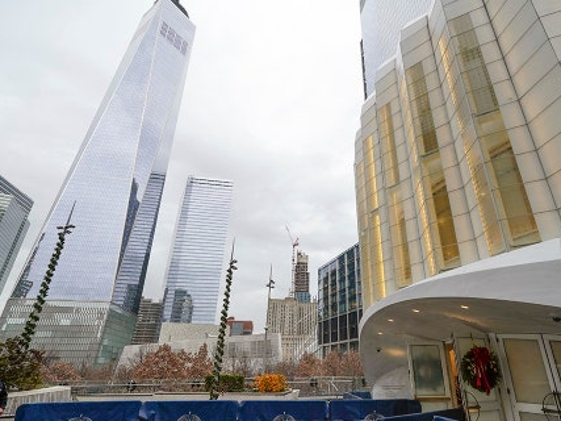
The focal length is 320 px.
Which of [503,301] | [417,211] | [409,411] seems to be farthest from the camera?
[417,211]

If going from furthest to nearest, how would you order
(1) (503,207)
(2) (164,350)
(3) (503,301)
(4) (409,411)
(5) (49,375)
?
1. (2) (164,350)
2. (5) (49,375)
3. (4) (409,411)
4. (1) (503,207)
5. (3) (503,301)

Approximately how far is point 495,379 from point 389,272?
9.79 meters

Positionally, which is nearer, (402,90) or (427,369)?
(427,369)

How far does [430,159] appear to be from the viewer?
14147 millimetres

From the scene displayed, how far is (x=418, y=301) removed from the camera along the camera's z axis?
8784mm

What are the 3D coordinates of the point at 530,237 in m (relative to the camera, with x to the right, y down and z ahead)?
(7.77, 0.84, 8.60)

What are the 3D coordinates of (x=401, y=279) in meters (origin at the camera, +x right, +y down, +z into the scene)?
(6.94, 3.89, 16.88)

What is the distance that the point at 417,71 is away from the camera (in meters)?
15.8

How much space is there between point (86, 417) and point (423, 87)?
60.9 ft

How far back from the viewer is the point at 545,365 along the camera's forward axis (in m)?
7.46

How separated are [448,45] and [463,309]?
1129 cm

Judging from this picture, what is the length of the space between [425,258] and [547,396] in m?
7.83

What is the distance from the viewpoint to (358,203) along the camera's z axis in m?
26.1

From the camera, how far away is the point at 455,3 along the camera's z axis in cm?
1253

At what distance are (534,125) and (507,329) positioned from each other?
20.8 feet

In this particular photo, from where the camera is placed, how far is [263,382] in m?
25.5

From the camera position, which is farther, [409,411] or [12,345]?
[12,345]

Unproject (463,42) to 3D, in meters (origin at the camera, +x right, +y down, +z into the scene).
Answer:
(7.50, -6.83, 11.77)

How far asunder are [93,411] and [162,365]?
51.5 meters

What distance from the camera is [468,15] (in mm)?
12011

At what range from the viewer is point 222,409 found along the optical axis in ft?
35.7

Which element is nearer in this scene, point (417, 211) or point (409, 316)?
point (409, 316)
